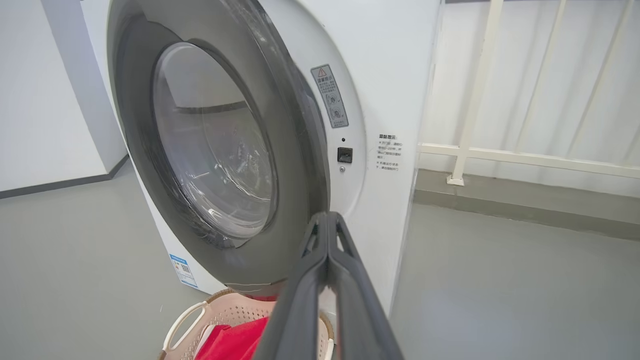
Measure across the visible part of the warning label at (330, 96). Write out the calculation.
True span ≈ 8.4 cm
Opposite edges: (319, 66), (342, 127)
Span in pixels = √((342 - 319)² + (127 - 66)²) = 65 px
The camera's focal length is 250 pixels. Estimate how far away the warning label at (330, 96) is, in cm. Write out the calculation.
Depth = focal length × true span / span in pixels = 250 × 8.4 / 65 = 32.3 cm
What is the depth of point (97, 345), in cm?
60.5
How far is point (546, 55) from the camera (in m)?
0.89
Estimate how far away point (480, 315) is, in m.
0.65
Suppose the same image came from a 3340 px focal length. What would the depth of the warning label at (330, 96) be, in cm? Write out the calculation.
Depth = focal length × true span / span in pixels = 3340 × 8.4 / 65 = 431.6 cm
